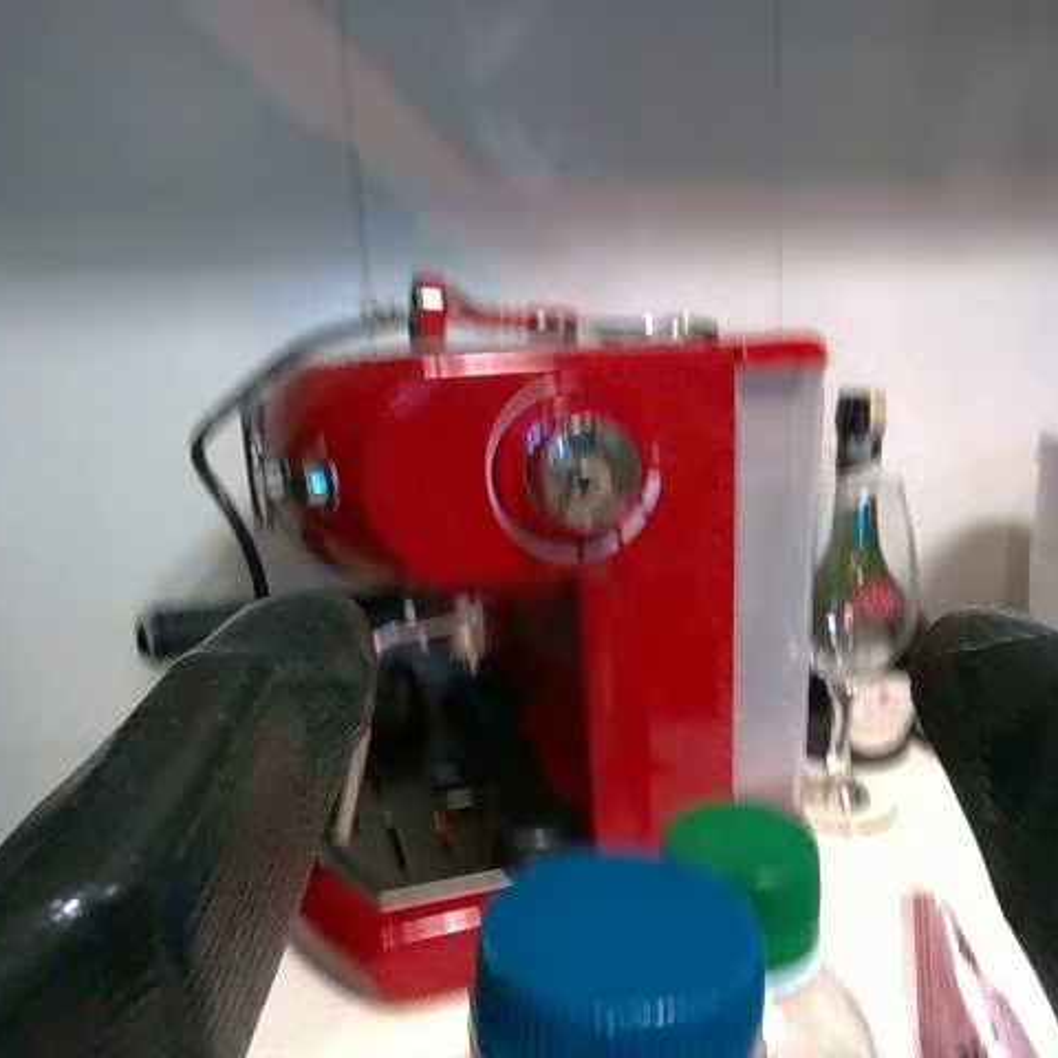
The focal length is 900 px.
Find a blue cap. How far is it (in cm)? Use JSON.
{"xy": [611, 957], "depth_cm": 10.3}
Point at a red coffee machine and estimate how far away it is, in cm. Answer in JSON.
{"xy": [583, 497], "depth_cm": 35.9}
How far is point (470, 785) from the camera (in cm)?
47.6
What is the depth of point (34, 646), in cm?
51.3
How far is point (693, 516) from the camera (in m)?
0.38
